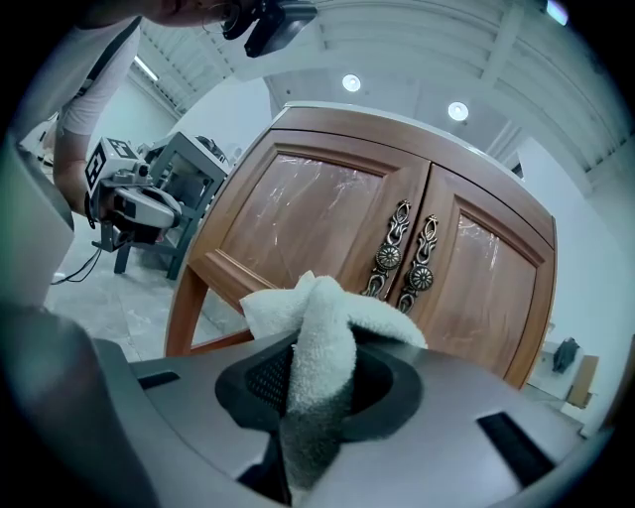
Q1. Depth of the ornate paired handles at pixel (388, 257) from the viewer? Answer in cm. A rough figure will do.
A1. 14 centimetres or so.

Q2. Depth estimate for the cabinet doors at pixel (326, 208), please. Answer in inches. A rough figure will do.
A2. 7 inches or so.

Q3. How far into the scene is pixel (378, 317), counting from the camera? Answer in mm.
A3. Depth: 77 millimetres.

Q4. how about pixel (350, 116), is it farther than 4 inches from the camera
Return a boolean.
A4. True

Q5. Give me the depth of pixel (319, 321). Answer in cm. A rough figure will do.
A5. 8 centimetres, roughly.

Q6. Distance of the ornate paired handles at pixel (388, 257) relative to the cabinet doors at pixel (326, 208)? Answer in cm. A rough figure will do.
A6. Around 10 centimetres, point to point.

